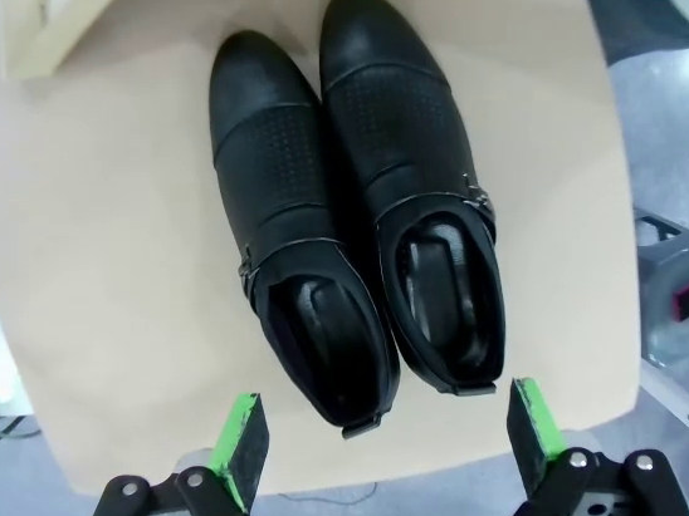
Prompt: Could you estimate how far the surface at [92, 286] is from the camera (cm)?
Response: 35.4 cm

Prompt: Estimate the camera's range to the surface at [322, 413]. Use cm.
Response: 25.7 cm

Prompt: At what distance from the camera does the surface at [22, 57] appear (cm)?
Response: 28.4 cm

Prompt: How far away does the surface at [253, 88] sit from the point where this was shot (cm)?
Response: 27.5 cm

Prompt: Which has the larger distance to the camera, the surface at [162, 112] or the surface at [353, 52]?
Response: The surface at [162, 112]

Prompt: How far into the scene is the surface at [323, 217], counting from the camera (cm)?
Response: 24.9 cm

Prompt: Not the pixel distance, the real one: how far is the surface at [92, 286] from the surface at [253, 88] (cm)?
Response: 22.3 cm

